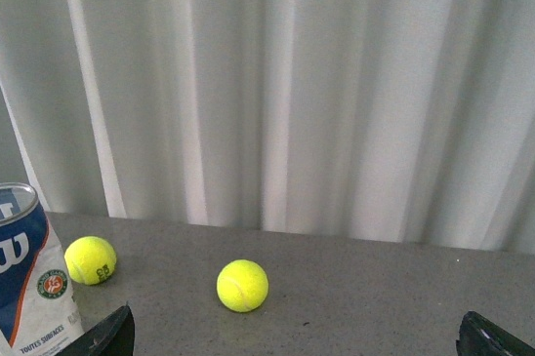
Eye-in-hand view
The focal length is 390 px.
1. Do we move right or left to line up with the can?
left
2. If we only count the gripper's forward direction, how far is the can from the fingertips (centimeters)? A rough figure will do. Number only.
16
